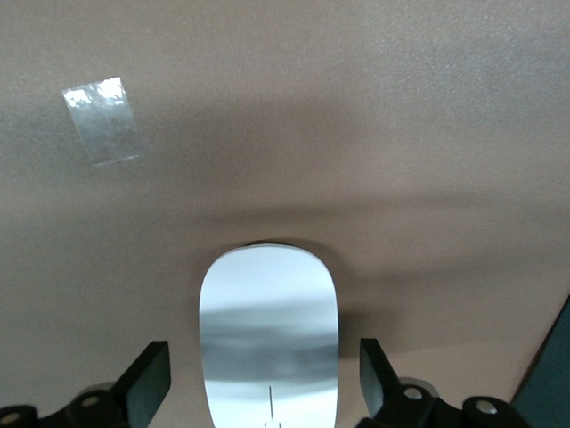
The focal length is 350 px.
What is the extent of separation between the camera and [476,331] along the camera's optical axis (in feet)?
0.528

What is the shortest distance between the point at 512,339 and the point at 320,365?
0.094 metres

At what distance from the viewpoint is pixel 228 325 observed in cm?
14.5

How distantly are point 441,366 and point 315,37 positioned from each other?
158 millimetres

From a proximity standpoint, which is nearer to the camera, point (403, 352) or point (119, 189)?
point (119, 189)

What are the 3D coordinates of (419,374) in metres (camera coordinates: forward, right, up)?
(0.169, 0.065, -0.077)

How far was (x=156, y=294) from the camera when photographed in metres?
0.158

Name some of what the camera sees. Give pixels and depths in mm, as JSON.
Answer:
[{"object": "mouse", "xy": [267, 331], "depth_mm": 145}]

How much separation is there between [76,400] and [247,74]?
4.83 inches

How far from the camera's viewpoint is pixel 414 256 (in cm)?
15.0

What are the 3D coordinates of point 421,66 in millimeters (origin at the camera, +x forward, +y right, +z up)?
(126, 49, 56)

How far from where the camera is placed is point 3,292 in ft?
0.521

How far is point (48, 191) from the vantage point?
5.64 inches

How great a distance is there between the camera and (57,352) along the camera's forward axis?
169 mm

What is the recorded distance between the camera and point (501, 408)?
9.5 centimetres

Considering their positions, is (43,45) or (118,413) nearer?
(118,413)

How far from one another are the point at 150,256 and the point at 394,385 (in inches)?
4.34

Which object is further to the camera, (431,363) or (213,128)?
(431,363)
